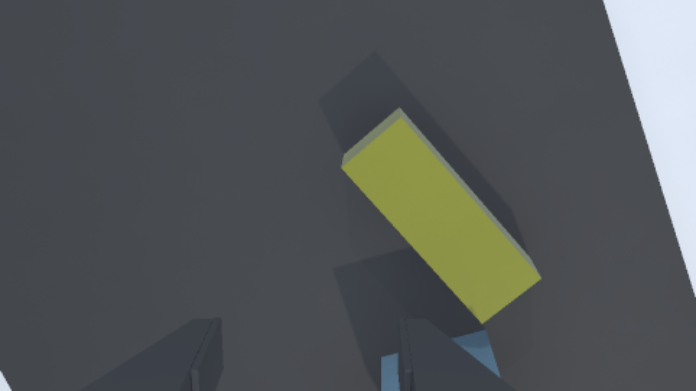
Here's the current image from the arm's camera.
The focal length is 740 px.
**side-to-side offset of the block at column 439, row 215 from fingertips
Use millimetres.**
35 mm to the right.

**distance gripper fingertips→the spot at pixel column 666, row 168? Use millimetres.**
I estimate 160 mm.

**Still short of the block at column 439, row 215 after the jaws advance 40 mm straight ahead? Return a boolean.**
True

